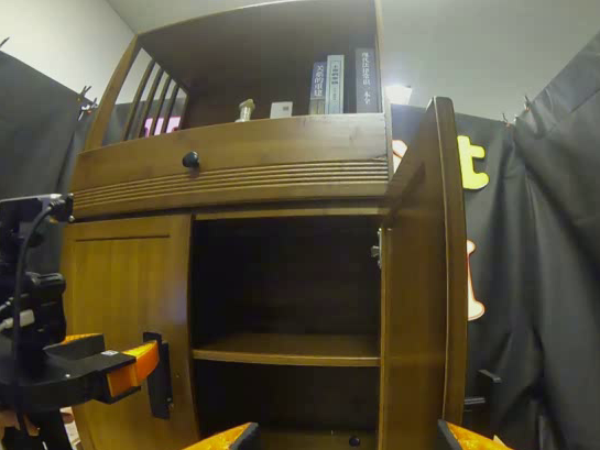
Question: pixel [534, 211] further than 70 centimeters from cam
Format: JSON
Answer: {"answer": true}

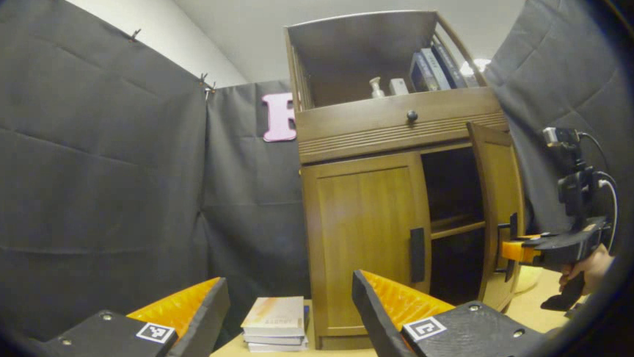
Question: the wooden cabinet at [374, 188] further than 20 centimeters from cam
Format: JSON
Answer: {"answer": true}

